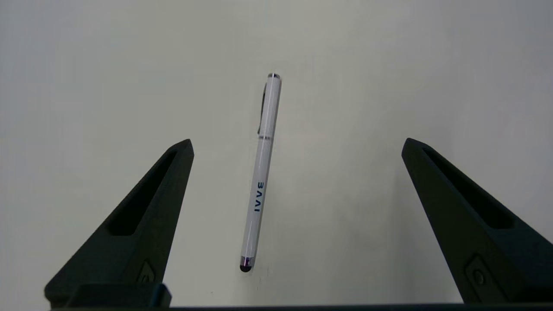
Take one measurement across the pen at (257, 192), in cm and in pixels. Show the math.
Physical span ≈ 14.2 cm
Endpoints: (246, 271), (274, 73)
Apparent span = √((274 - 246)² + (271 - 73)²) = 200 px
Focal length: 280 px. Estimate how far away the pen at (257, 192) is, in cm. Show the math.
Distance = focal length × physical span / apparent span = 280 × 14.2 / 200 = 19.9 cm
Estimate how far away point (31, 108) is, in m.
0.25
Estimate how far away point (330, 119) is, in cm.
19.8
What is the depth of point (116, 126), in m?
0.23
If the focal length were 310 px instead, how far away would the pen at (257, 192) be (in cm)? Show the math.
Distance = focal length × physical span / apparent span = 310 × 14.2 / 200 = 22.0 cm
